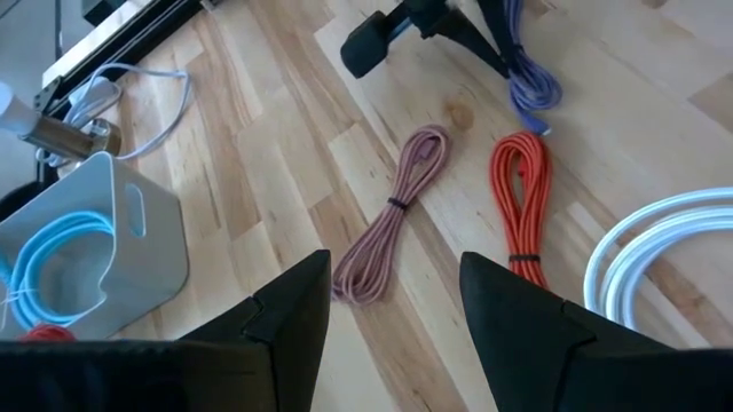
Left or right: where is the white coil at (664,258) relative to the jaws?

Pretty sure it's right.

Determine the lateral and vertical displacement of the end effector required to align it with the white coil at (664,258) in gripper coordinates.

You'd move 6.5 in to the right and 1.8 in down.

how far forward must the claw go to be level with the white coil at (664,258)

About 3.9 in along the axis.

